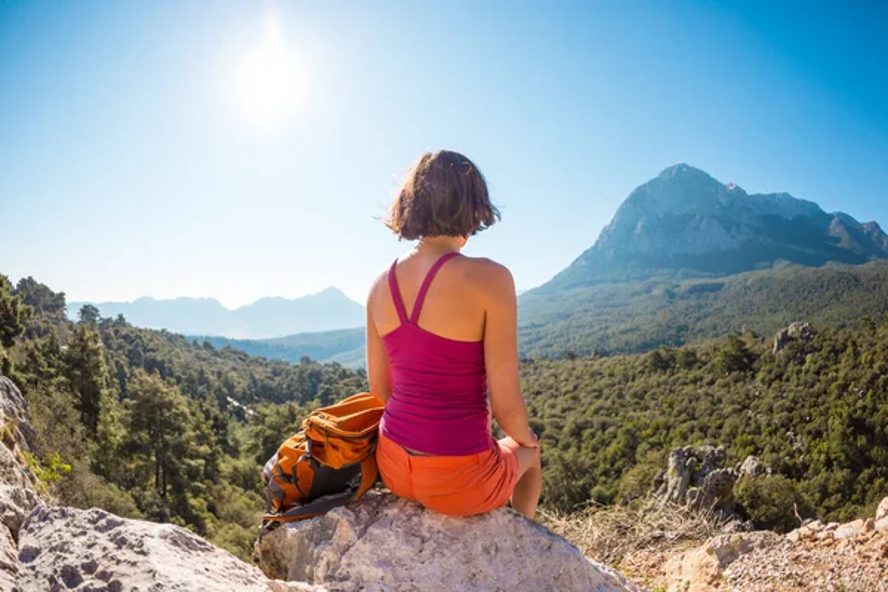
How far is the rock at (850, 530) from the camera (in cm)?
402.3
